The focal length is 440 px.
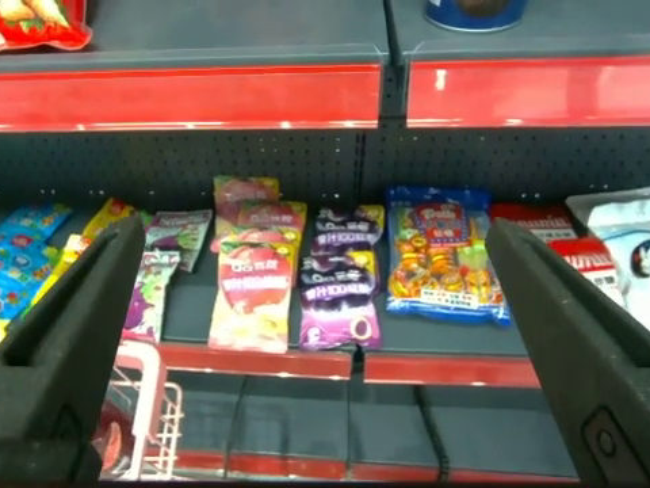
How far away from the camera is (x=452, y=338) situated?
1.985ft

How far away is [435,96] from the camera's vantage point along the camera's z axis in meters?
0.278

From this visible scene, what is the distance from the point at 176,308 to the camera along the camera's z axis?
2.090 ft

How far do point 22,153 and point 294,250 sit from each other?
0.497 meters

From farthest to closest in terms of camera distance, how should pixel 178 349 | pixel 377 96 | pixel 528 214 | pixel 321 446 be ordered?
pixel 321 446, pixel 528 214, pixel 178 349, pixel 377 96

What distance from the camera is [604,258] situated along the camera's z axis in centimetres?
63.5

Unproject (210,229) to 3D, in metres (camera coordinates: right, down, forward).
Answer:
(-0.194, -0.023, 0.739)

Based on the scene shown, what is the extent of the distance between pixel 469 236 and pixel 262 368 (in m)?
0.358

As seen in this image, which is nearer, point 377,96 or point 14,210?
point 377,96

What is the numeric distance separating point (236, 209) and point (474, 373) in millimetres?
445

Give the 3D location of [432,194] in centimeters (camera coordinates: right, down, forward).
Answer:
(17.1, -7.8, 72.8)

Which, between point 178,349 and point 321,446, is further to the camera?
point 321,446

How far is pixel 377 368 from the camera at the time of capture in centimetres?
60.0

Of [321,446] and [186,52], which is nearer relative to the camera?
[186,52]

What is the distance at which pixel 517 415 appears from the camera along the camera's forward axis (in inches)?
37.23

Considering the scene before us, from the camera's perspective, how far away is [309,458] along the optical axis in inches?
34.70

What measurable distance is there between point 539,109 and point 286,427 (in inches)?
32.05

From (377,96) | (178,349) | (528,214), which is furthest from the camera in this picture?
(528,214)

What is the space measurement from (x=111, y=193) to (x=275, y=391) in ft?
1.746

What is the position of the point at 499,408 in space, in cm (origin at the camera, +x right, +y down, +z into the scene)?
(36.3, 34.6, 95.2)

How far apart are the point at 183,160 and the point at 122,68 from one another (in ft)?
1.464

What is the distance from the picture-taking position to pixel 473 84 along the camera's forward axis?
27.3cm

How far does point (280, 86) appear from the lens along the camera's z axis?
0.280 m
